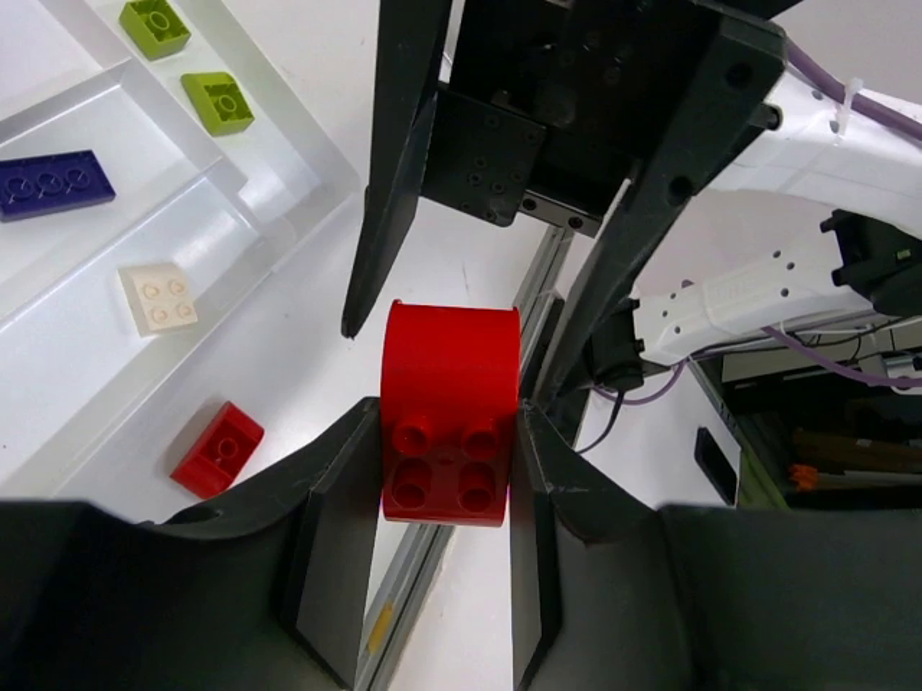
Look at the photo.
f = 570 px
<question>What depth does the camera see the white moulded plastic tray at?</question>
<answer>The camera is 42.9 cm from the white moulded plastic tray.</answer>
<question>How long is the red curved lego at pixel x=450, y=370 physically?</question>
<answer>My estimate is 5.3 cm.</answer>
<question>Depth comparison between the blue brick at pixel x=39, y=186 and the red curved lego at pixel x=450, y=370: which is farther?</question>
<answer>I think the blue brick.</answer>
